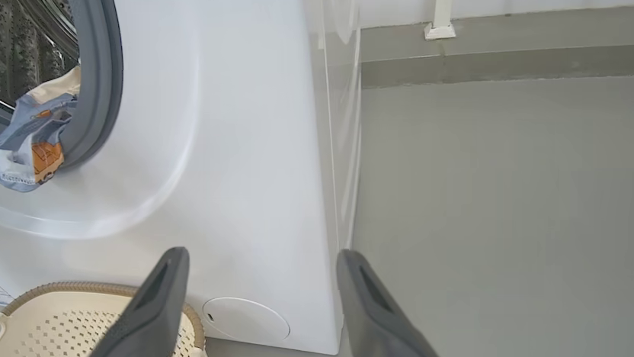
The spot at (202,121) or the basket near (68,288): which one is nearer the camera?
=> spot at (202,121)
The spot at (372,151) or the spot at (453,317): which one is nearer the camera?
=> spot at (453,317)
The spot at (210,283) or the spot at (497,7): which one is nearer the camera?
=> spot at (210,283)
